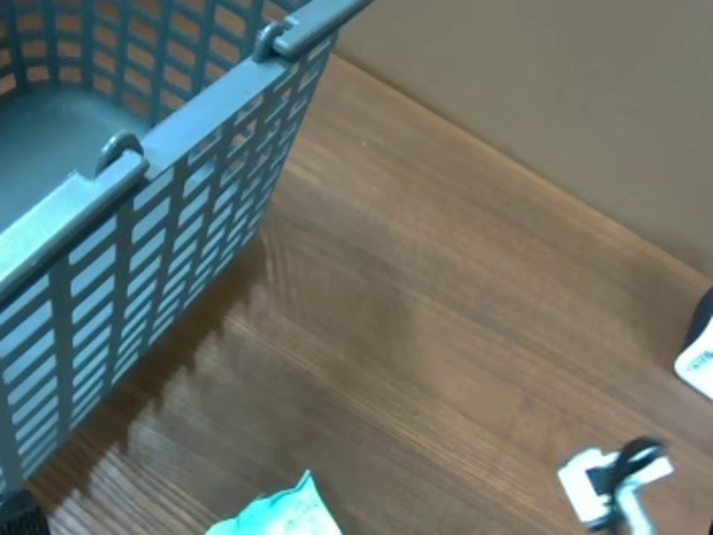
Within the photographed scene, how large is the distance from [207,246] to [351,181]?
268mm

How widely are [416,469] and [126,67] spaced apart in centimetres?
39.9

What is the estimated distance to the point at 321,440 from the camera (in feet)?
1.578

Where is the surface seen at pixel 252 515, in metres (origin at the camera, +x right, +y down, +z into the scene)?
(-0.066, 0.158, 0.415)

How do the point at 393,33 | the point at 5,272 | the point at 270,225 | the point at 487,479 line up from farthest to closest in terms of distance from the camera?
the point at 393,33 > the point at 270,225 > the point at 487,479 > the point at 5,272

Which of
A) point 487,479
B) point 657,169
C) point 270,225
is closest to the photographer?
point 487,479

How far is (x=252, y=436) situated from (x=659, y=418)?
368 millimetres

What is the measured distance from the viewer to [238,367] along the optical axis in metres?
0.499

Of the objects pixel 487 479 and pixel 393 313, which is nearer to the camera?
pixel 487 479

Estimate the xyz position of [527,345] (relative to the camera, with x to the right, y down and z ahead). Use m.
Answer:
(0.156, 0.071, 0.589)

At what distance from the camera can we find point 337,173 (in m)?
0.656

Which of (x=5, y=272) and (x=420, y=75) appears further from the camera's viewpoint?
(x=420, y=75)

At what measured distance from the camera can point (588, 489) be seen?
13.01 inches

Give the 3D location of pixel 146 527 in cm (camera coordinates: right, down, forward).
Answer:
(-13.2, 16.5, 41.4)

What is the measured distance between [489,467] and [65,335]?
13.36 inches

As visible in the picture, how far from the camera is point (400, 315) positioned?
1.872ft

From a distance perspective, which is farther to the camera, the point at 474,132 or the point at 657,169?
the point at 474,132

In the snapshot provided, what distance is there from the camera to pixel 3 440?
11.72 inches

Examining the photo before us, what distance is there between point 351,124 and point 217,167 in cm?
39.9

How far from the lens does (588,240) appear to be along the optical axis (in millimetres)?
702

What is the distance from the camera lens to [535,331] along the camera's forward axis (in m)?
0.602

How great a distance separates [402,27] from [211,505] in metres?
0.526

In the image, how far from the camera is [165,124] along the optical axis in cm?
24.6
